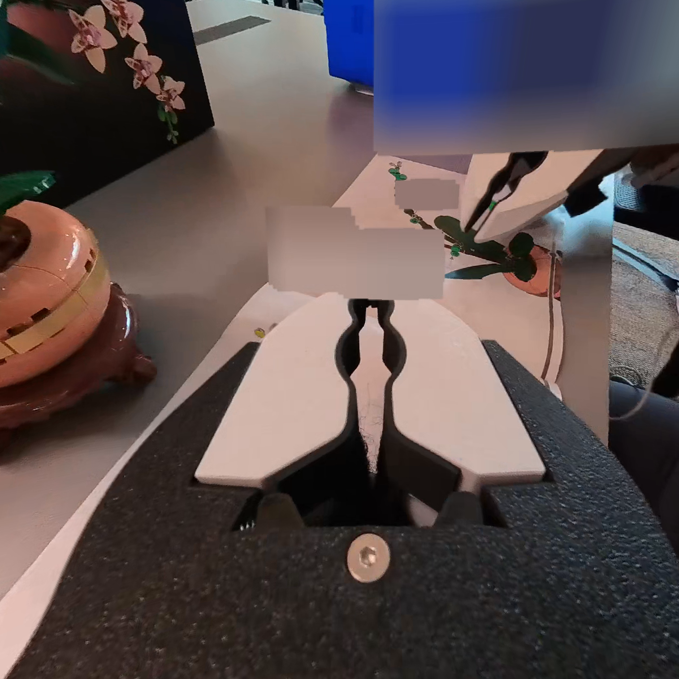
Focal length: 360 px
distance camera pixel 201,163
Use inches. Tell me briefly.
The distance from the camera to pixel 201,163 is 12.3 in.
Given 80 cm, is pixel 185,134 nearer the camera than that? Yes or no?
yes
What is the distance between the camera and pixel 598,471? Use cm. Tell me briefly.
From the viewpoint of this photo, pixel 598,471 is 6.3 cm away.
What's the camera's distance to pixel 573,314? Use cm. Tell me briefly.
The distance from the camera to pixel 573,314 is 21.6 cm.
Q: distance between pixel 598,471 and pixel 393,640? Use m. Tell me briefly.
Measured point to point, pixel 598,471 and pixel 393,640 are 0.045 m apart.
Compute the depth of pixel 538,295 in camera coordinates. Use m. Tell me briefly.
Relative to the camera, pixel 538,295 sits at a depth of 0.224 m.
